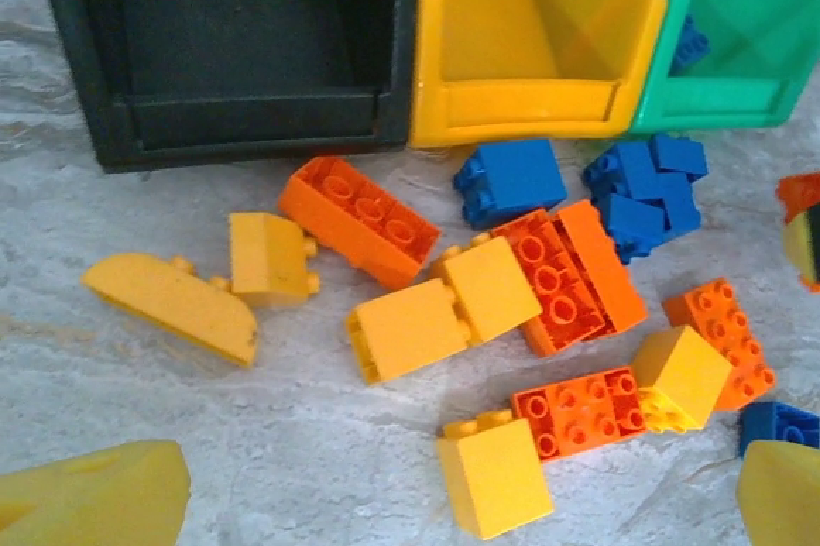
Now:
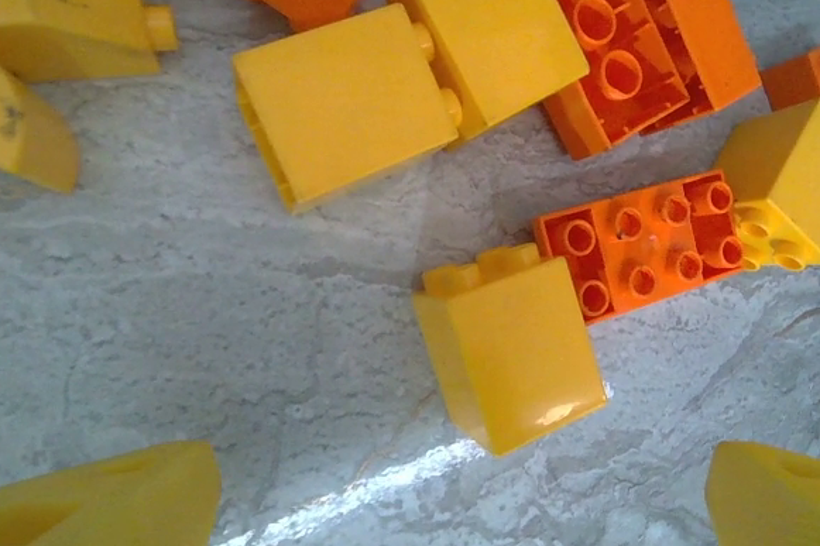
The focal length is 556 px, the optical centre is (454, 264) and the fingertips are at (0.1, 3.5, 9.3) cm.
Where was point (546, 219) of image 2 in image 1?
[518, 394]
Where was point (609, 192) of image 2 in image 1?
[559, 378]
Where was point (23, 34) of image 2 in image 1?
[259, 293]
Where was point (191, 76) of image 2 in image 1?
[320, 306]
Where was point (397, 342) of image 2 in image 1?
[425, 469]
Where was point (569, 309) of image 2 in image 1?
[529, 451]
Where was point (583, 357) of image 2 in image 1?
[539, 483]
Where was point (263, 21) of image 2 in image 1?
[360, 276]
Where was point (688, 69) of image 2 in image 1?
[602, 307]
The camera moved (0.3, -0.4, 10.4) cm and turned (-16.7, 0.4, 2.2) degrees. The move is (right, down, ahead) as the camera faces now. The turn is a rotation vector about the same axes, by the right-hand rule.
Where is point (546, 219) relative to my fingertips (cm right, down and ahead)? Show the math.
Match in image 1: (518, 394)
Lens distortion: small
With the camera's turn undone = (518, 394) rotated by (16.7, -0.4, -2.2) degrees = (514, 227)
Disparity in x = 514 - 546 = -32 px
Pixels from centre = 514 - 454 = 60 px
Depth = (focal length × move right - pixels from centre × move ahead) / disparity = (556 × 0.3 - 60 × 10.4) / (-32) = (166.8 - 624) / (-32) = -457.2 / (-32) = 14.3 cm
Right of the camera = (x - centre x) × depth / focal length = (546 - 454) × 14.3 / 556 = 2.4 cm
Down from the camera = (y - centre y) × depth / focal length = (219 - 264) × 14.3 / 556 = -1.2 cm
From the fingertips = (right, down, depth) - fingertips = (2.4, -1.2, 14.3) - (0.1, 3.5, 9.3) = (2.3, -4.7, 5.0) cm
Would closing now pinch that exact spot? no
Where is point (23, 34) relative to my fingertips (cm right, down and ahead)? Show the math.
Match in image 1: (259, 293)
Lens distortion: small
With the camera's turn undone = (259, 293) rotated by (16.7, -0.4, -2.2) degrees = (248, 136)
Disparity in x = 248 - 23 = 225 px
Pixels from centre = 248 - 454 = -206 px
Depth = (focal length × move right - pixels from centre × move ahead) / disparity = (556 × 0.3 - (-206) × 10.4) / 225 = (166.8 - (-2142.4)) / 225 = 2309.2 / 225 = 10.3 cm
Right of the camera = (x - centre x) × depth / focal length = (23 - 454) × 10.3 / 556 = -8.0 cm
Down from the camera = (y - centre y) × depth / focal length = (34 - 264) × 10.3 / 556 = -4.3 cm
From the fingertips = (right, down, depth) - fingertips = (-8.0, -4.3, 10.3) - (0.1, 3.5, 9.3) = (-8.1, -7.8, 1.0) cm
Would closing now pinch that exact spot? no
